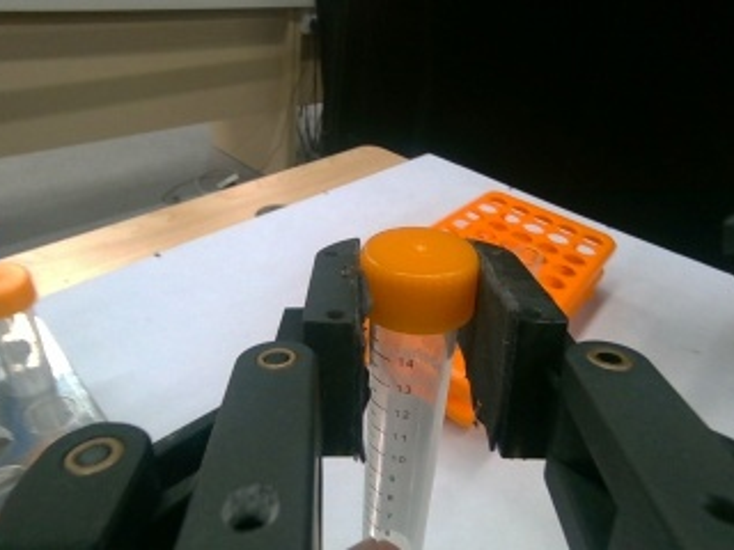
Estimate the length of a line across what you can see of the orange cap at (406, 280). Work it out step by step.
Physical size ≈ 2.1 cm
Edges: (365, 280), (478, 280)
Size in pixels = 478 − 365 = 113 px
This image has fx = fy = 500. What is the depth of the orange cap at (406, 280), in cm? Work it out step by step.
Depth = focal length × physical size ÷ size in pixels = 500 × 2.1 ÷ 113 = 9.3 cm
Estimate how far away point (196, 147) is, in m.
2.330
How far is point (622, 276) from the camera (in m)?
0.466
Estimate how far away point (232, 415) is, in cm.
6.2
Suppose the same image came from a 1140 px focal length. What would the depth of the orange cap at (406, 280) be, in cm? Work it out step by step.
Depth = focal length × physical size ÷ size in pixels = 1140 × 2.1 ÷ 113 = 21.2 cm
